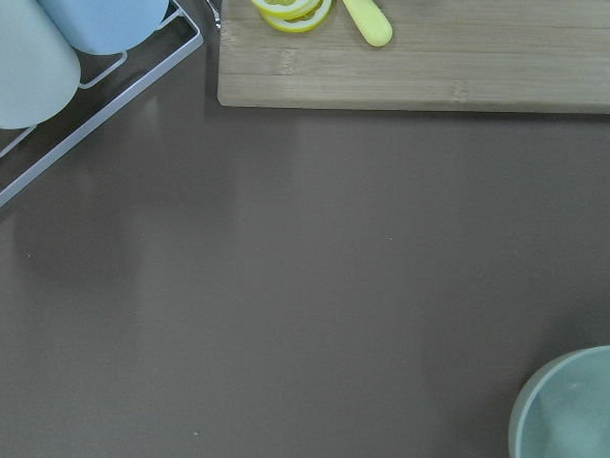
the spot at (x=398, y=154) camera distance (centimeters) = 38
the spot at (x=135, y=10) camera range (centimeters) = 29
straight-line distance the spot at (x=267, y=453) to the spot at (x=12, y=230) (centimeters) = 26
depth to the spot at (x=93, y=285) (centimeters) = 37
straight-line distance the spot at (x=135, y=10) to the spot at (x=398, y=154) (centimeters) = 21
